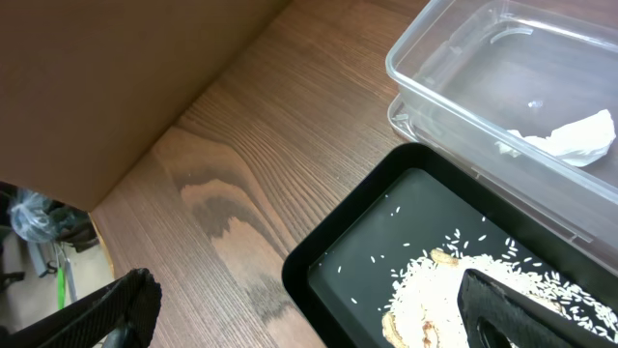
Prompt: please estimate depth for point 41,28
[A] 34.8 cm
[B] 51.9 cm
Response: A

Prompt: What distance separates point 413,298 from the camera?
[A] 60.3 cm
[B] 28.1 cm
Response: B

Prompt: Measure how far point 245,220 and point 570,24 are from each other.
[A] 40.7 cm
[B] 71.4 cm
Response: A

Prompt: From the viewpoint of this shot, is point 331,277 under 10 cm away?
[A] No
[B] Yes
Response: A

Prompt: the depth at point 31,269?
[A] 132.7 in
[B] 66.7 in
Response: B

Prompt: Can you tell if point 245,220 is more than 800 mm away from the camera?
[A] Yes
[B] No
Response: B

